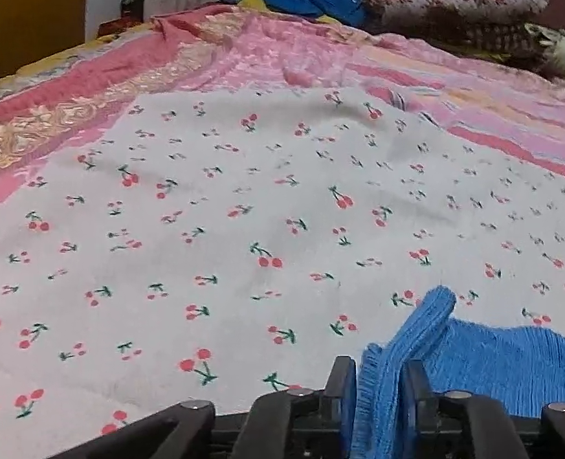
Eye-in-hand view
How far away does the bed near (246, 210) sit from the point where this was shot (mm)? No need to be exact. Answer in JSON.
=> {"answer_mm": 294}
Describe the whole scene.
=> A white cloth with a red cherry print is spread over a pink patterned cover with striped and ornate areas. At the bottom right, black gripper fingers are pinching a blue ribbed fabric item. More cloth items, including something blue and yellow, are partly visible along the top edge.
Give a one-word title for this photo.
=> Fabric
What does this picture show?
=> A black gripper holds a piece of blue ribbed cloth over a white fabric printed with small red cherries.
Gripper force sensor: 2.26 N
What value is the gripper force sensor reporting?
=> The gripper force sensor reads 2.26 N.
